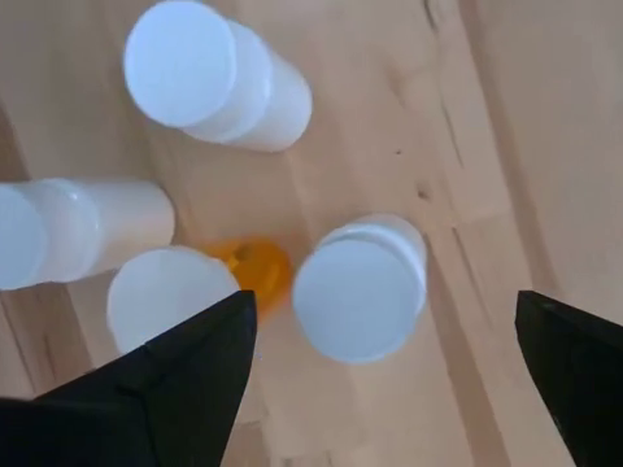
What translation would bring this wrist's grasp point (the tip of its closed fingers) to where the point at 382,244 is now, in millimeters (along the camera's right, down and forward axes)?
(-2, -16, 6)

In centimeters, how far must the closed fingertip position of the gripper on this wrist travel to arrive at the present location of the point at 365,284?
1.0

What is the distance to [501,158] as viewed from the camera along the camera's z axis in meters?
0.16

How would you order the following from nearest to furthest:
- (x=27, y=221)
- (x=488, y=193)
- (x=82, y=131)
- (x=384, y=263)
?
(x=384, y=263), (x=27, y=221), (x=488, y=193), (x=82, y=131)

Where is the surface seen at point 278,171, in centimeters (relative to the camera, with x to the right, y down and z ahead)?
(-1.4, -2.8, 19.0)

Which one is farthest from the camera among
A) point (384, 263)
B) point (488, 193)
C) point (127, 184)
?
point (127, 184)

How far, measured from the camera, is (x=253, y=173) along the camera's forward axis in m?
0.19

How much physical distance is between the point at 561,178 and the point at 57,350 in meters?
0.26

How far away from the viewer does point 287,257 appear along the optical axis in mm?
193

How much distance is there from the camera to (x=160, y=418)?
64mm

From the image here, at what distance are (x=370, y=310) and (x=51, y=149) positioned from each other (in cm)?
19.3

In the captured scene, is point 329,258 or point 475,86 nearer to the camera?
point 329,258

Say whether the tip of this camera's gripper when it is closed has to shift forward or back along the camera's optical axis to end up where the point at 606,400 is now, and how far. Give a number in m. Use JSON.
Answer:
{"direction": "back", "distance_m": 0.039}

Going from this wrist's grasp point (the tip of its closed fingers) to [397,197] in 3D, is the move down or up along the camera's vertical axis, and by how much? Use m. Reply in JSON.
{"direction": "up", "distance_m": 0.034}

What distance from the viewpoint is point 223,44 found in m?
0.12

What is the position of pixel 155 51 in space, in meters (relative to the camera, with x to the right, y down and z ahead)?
(-0.044, -0.052, 0.123)

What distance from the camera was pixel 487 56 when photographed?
160 mm

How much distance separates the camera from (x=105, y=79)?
0.21 metres

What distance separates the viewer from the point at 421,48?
0.17m

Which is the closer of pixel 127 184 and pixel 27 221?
pixel 27 221

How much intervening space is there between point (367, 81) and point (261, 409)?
0.525 ft

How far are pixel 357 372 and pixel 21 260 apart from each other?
0.14 m

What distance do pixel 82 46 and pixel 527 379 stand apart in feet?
0.84

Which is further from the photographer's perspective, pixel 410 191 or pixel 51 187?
pixel 410 191

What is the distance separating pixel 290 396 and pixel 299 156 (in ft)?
0.37

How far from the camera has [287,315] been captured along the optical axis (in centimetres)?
19.6

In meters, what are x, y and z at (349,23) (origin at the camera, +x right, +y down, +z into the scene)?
(0.016, -0.087, 0.174)
